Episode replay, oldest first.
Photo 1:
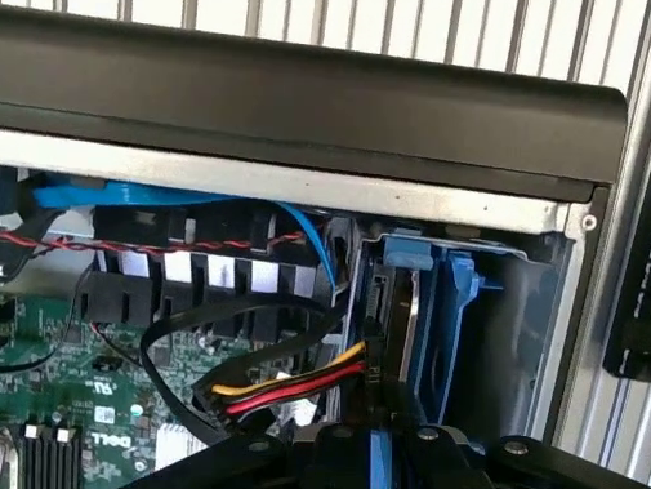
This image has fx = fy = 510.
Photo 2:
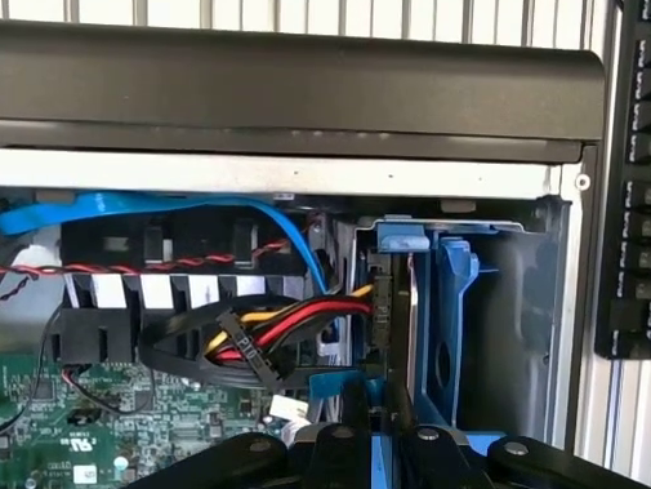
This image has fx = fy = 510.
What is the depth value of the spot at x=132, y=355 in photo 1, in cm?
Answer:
Close to 33.1 cm.
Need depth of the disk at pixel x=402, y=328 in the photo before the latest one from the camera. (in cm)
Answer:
Somewhere near 18.6 cm.
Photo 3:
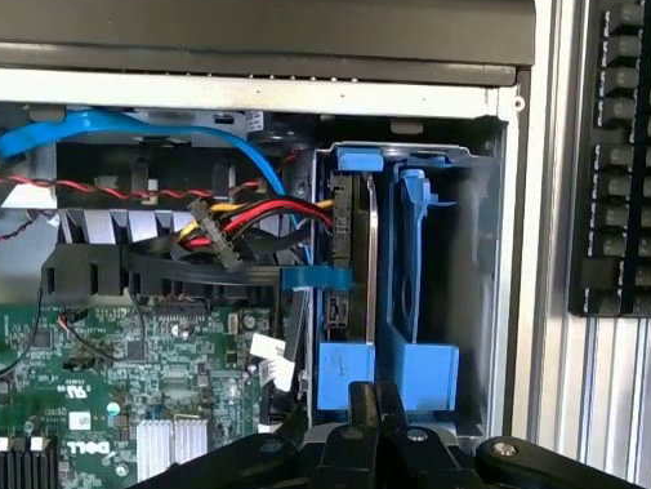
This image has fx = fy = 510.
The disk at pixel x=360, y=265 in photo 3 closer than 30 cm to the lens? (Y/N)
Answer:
Y
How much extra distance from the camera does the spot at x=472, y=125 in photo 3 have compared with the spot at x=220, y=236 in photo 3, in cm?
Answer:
Roughly 3.3 cm.
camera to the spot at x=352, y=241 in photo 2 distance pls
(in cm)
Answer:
Its depth is about 17.7 cm.
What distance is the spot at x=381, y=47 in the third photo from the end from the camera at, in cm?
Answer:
About 31.7 cm.
